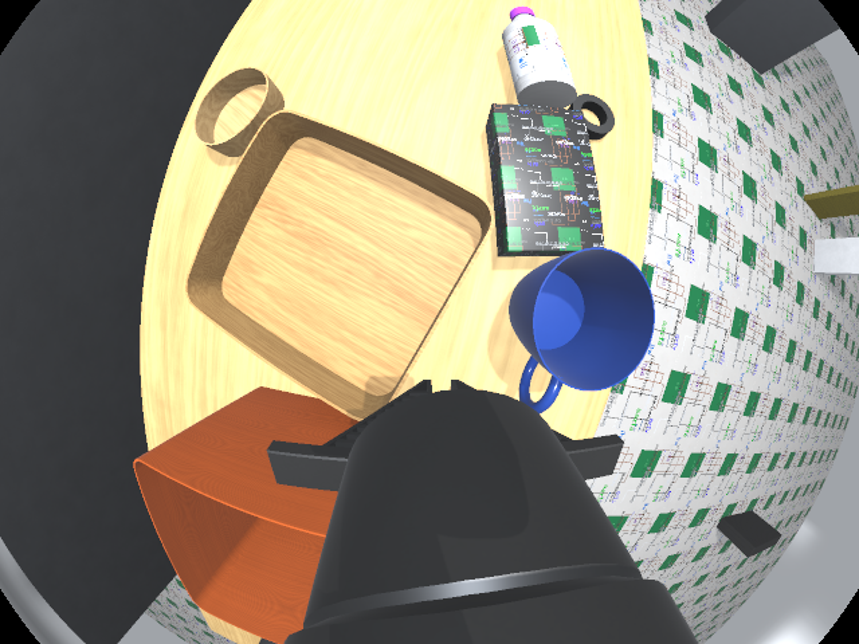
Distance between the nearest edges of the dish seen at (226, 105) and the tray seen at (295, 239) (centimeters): 3.4 centimeters
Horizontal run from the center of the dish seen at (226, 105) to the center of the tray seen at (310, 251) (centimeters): 22.7 centimeters
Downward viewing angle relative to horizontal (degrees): 84 degrees
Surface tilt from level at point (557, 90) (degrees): 90 degrees
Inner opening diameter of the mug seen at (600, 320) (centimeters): 9.6 centimeters
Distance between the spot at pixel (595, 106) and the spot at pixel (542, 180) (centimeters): 15.0 centimeters
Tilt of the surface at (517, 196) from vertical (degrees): 90 degrees
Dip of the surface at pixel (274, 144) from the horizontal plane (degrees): 90 degrees
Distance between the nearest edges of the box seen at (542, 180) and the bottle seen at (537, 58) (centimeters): 2.3 centimeters
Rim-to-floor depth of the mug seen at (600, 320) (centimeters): 10.7 centimeters
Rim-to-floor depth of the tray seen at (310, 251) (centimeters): 6.0 centimeters
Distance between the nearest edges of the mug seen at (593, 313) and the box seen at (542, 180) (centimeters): 0.7 centimeters
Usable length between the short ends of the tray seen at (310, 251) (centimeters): 23.2 centimeters
